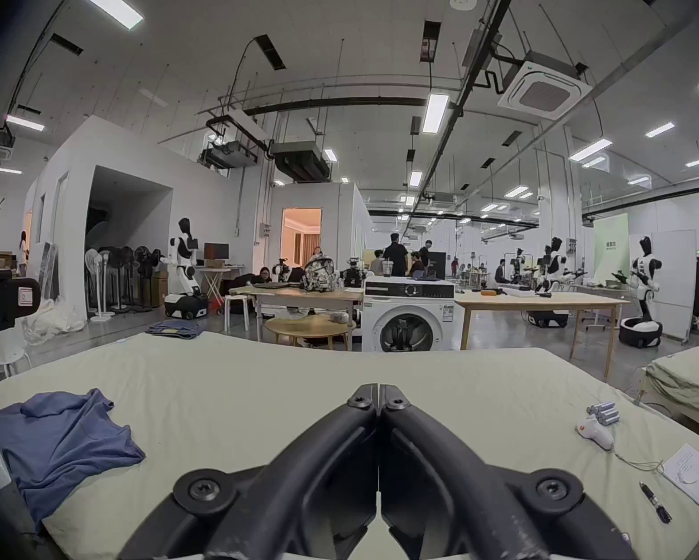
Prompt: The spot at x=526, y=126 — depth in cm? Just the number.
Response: 521

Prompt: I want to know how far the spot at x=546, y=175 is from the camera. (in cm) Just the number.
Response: 503

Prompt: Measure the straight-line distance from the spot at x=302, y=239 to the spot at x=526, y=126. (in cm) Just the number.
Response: 747

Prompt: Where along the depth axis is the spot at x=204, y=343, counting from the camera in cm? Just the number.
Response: 104

